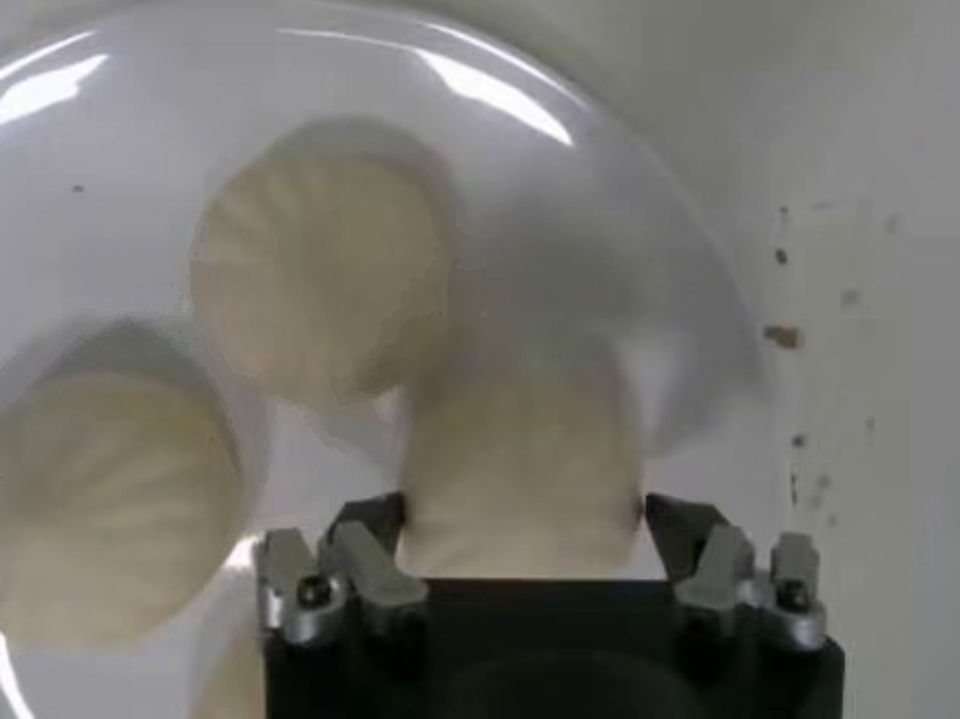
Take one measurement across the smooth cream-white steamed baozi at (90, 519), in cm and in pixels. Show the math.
True span ≈ 8.0 cm
Edge pixels: (90, 374), (90, 644)
Span in pixels = 644 - 374 = 270 px
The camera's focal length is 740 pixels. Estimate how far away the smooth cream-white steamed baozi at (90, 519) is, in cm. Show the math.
Distance = focal length × true span / span in pixels = 740 × 8.0 / 270 = 21.9 cm
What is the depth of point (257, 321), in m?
0.225
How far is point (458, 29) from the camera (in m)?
0.241
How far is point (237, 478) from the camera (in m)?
0.239
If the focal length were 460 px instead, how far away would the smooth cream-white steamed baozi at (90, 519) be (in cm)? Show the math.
Distance = focal length × true span / span in pixels = 460 × 8.0 / 270 = 13.6 cm
